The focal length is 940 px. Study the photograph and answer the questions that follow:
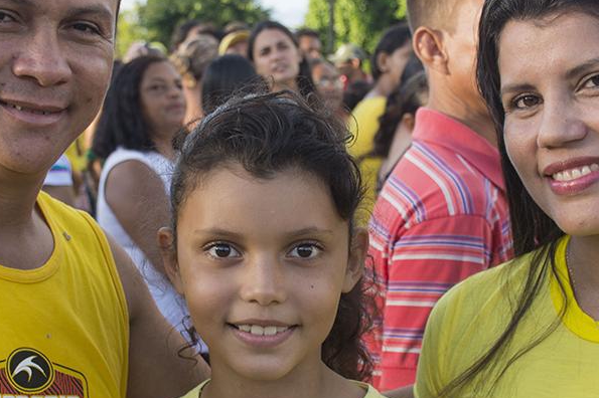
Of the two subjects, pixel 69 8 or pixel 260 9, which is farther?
pixel 260 9

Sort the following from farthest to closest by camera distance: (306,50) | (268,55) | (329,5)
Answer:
(329,5), (306,50), (268,55)

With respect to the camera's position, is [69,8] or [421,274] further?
[421,274]

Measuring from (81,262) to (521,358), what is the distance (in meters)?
1.07

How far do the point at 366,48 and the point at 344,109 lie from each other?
49297 millimetres

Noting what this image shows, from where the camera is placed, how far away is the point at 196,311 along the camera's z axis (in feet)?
7.06

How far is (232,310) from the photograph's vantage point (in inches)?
83.2

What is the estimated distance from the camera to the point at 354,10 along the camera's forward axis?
175ft

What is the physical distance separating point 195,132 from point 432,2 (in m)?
1.68

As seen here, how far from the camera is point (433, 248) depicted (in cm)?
305

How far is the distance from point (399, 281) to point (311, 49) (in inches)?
336

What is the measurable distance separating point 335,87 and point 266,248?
305 inches

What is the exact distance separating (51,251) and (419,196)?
1.37 meters

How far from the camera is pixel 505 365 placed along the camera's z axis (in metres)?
2.09

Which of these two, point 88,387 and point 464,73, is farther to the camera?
point 464,73

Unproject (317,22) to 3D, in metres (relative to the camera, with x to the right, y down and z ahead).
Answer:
(1.06, -10.43, 56.22)

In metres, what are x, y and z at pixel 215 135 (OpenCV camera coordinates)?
(-0.20, -0.15, 2.28)

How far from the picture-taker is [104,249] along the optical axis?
242cm

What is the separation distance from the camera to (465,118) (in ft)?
11.4

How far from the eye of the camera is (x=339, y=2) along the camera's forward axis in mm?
54759

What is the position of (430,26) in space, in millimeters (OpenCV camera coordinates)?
(511, -674, 3728)

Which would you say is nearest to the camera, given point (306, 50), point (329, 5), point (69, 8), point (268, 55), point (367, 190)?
point (69, 8)

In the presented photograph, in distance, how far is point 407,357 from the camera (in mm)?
3033
